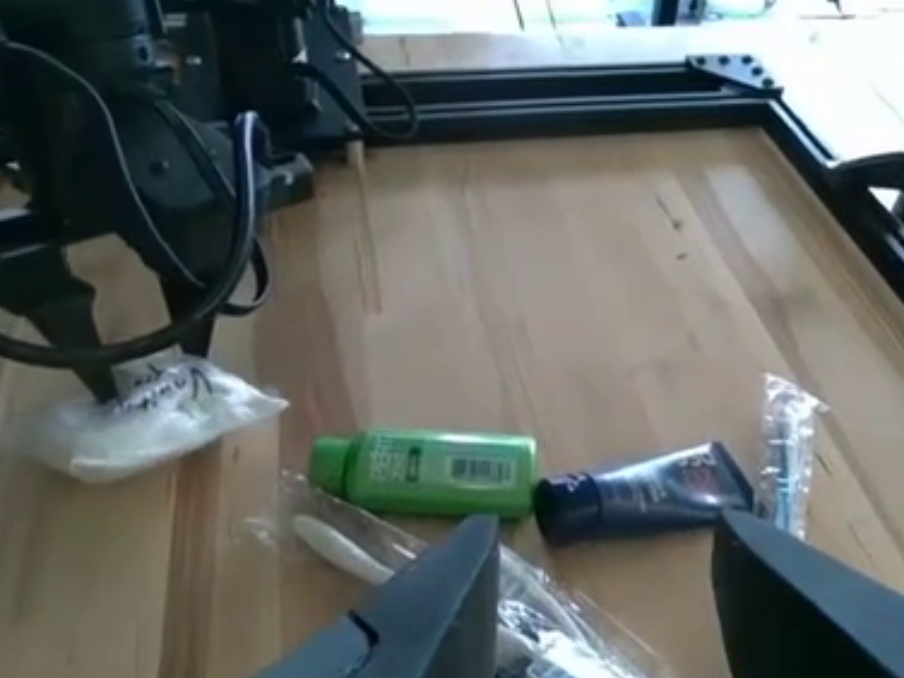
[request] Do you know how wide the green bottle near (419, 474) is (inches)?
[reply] 1.4 inches
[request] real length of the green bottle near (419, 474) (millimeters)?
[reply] 97 millimeters
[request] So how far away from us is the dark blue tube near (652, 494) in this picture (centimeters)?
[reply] 33.5 centimeters
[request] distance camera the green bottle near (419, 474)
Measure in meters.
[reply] 0.327 meters
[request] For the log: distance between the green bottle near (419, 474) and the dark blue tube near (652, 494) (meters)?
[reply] 0.100 meters
